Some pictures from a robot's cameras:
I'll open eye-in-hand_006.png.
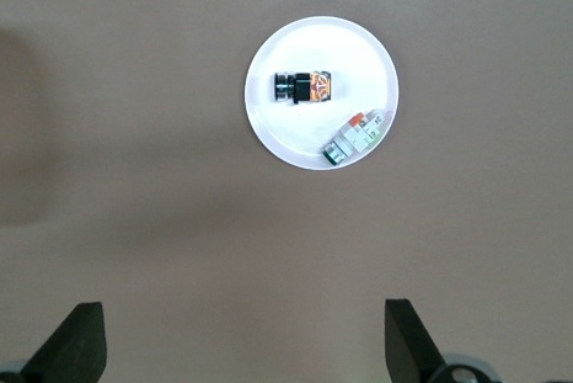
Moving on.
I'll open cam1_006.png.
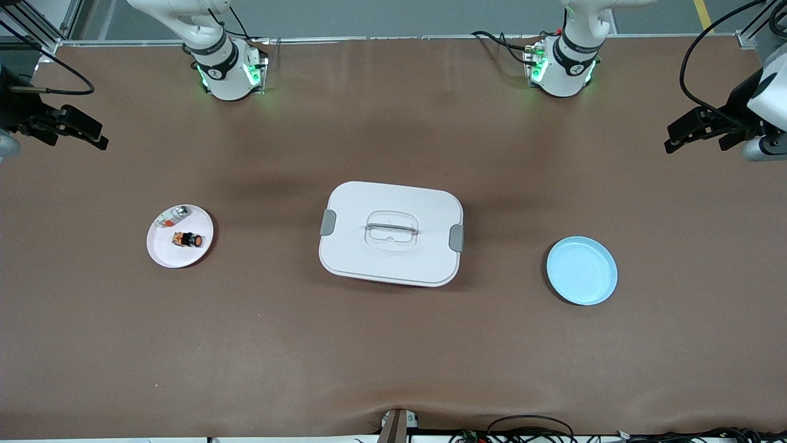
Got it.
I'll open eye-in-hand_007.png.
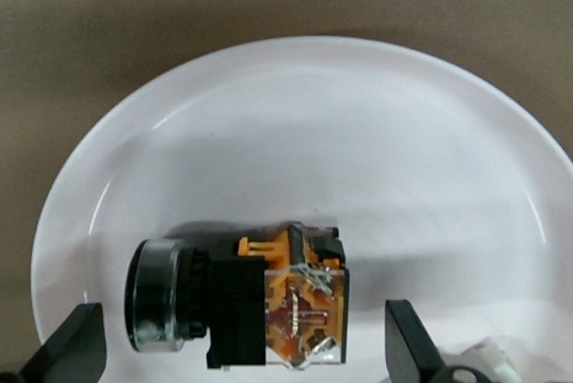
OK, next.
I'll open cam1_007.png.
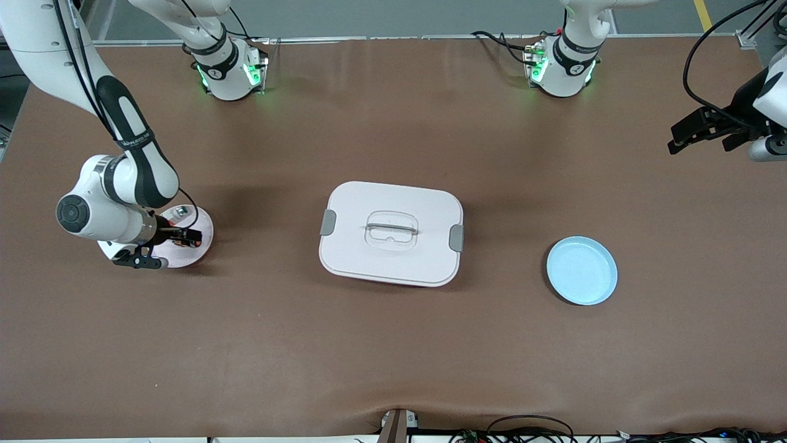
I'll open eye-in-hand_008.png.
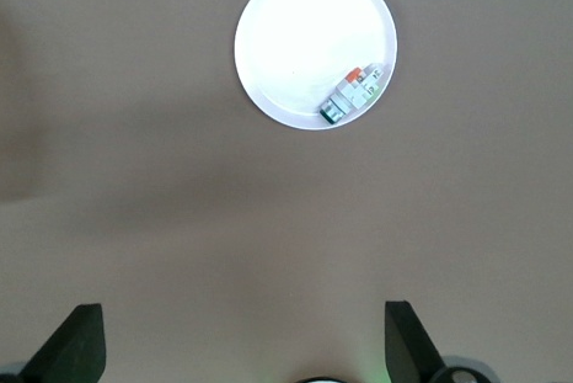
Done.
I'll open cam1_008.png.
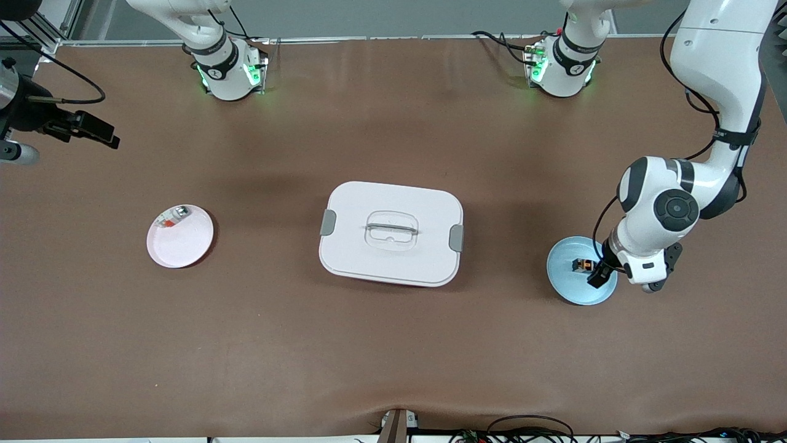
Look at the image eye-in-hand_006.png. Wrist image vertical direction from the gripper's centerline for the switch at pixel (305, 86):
up
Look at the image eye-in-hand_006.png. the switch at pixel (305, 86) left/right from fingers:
right: 5.0 cm
